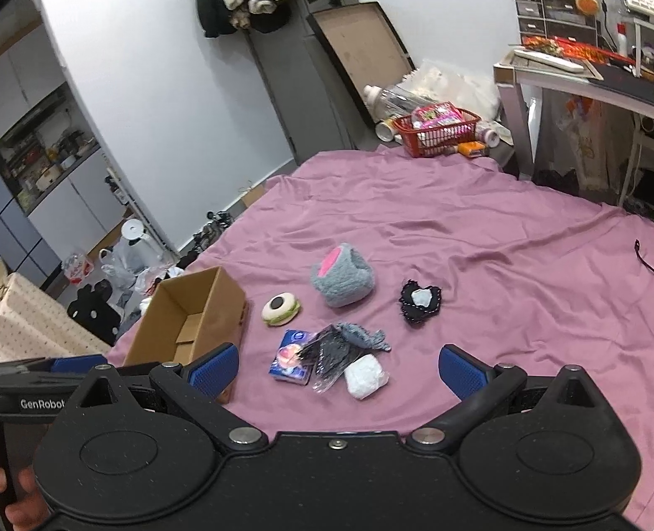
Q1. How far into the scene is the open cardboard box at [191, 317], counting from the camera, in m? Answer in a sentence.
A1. The open cardboard box at [191, 317] sits 0.563 meters from the camera.

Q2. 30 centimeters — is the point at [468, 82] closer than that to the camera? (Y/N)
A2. N

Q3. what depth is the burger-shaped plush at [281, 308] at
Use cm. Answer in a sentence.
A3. Relative to the camera, the burger-shaped plush at [281, 308] sits at a depth of 46.7 centimeters.

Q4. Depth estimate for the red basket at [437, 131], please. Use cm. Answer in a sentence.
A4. The estimated depth of the red basket at [437, 131] from the camera is 66.0 centimeters.

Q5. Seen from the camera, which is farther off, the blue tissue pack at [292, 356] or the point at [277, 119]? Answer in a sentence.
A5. From the camera's viewpoint, the farther of the blue tissue pack at [292, 356] and the point at [277, 119] is the point at [277, 119].

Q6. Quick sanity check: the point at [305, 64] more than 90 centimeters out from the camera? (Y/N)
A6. Y

